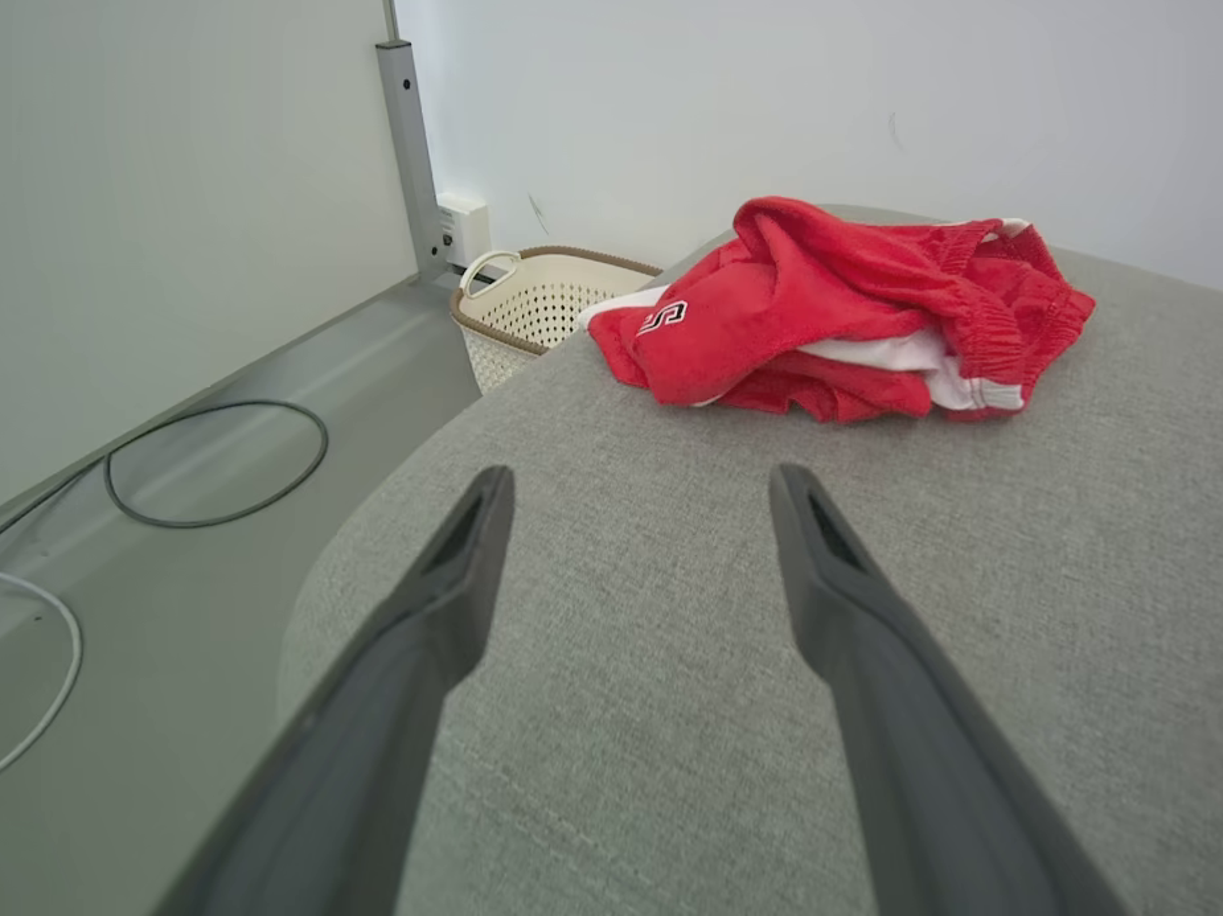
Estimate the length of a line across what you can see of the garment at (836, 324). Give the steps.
Real span ≈ 7.6 cm
Opposite edges: (827, 421), (846, 222)
Span in pixels = √((846 - 827)² + (421 - 222)²) = 200 px
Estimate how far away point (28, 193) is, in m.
0.499
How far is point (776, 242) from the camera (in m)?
0.237
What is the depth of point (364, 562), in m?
0.238
